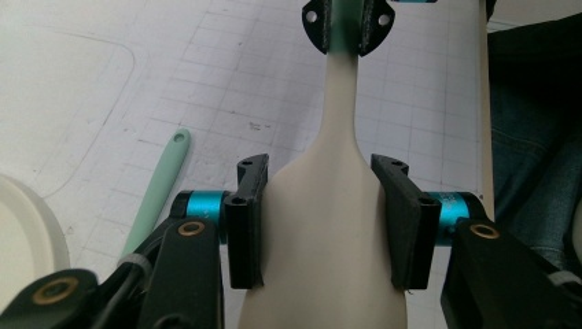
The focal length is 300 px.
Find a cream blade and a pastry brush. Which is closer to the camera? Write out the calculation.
Cream blade: pixel (323, 226), depth ≈ 7.7 cm
Pastry brush: pixel (157, 199), depth ≈ 19.1 cm
Comparison: 7.7 < 19.1
Closer to the camera: cream blade
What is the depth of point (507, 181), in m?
0.293
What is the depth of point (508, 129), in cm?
29.6
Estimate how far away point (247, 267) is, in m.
0.075
